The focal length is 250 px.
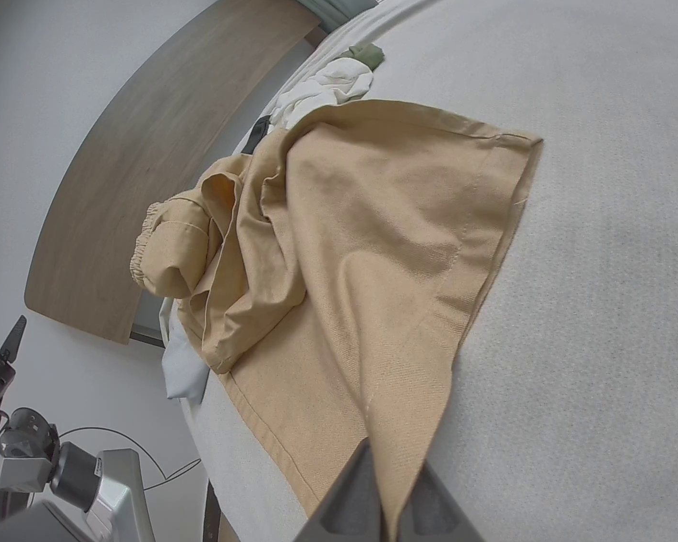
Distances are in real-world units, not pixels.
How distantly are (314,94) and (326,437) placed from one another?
0.351 m

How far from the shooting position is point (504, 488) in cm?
5.4

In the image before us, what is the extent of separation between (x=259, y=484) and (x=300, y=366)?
11.2 cm

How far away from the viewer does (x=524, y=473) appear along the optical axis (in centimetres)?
5.3

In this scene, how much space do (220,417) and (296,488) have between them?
15.6 centimetres

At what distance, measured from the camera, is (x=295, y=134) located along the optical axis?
16.2 centimetres

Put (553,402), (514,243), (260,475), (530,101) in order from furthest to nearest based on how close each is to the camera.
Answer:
1. (260,475)
2. (530,101)
3. (514,243)
4. (553,402)

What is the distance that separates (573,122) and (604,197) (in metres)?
0.054

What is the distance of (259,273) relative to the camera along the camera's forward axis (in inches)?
6.07

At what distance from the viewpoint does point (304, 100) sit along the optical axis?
28.8 cm

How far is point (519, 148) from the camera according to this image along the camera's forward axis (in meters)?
0.101

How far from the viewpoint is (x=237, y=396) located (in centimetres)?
17.8

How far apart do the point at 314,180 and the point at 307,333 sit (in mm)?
89

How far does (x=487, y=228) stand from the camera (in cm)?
9.7

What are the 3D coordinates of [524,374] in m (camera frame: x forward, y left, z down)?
(0.069, -0.066, 0.036)

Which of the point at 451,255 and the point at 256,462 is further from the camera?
the point at 256,462

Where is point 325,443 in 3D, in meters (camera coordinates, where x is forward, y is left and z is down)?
(0.111, 0.010, 0.088)

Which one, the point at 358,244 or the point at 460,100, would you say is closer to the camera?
the point at 358,244

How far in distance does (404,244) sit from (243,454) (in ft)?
0.695

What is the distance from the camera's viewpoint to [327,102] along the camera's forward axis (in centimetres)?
26.9

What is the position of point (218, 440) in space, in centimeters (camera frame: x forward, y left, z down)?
(21.8, 13.5, 17.1)

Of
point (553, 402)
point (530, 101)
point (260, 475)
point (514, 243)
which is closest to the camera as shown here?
point (553, 402)

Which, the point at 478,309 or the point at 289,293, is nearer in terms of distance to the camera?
the point at 478,309
